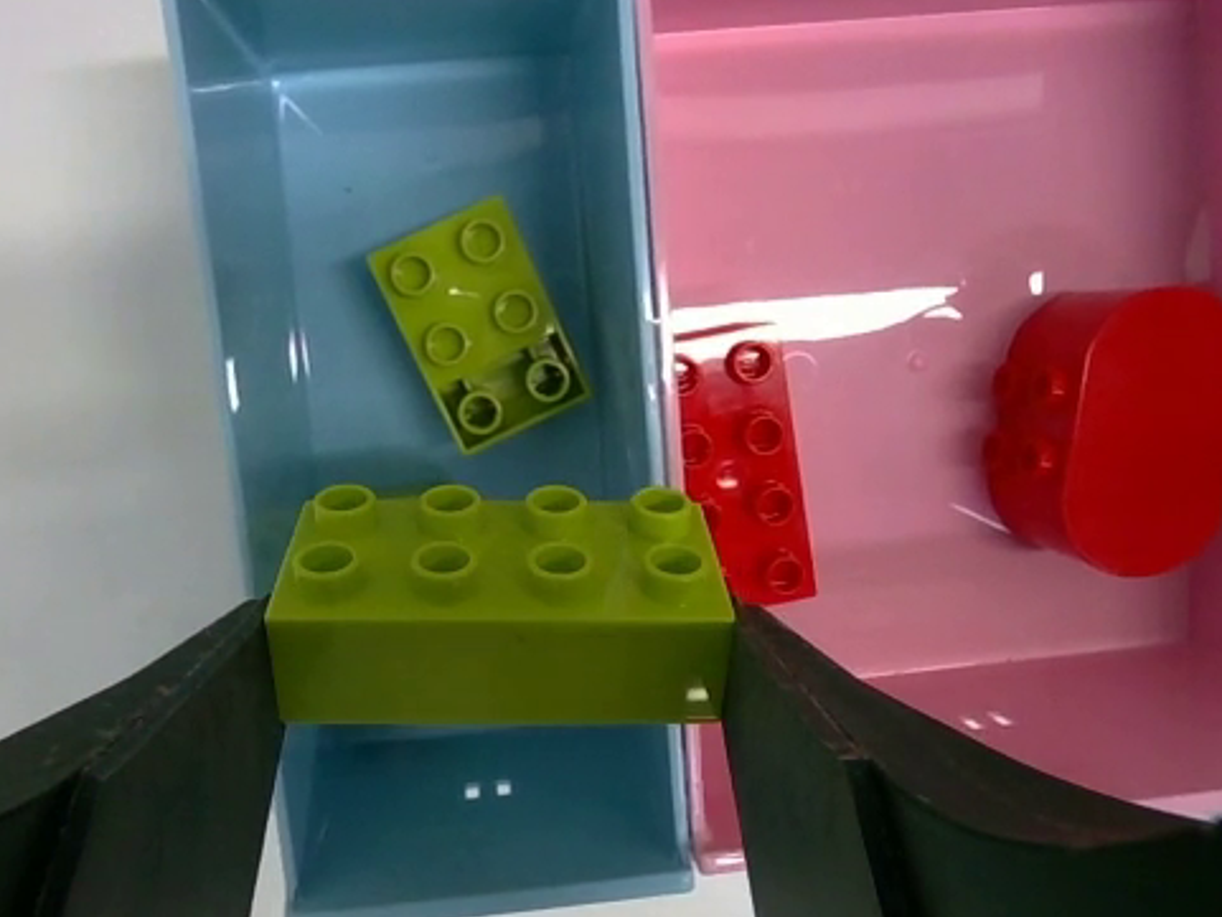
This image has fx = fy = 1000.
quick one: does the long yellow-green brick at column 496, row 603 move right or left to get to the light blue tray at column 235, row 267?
Left.
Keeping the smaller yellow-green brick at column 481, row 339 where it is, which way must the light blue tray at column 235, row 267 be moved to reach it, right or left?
Right.
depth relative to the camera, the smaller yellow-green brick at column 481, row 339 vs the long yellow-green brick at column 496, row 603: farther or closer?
Farther.
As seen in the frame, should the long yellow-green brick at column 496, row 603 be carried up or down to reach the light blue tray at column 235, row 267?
Up.
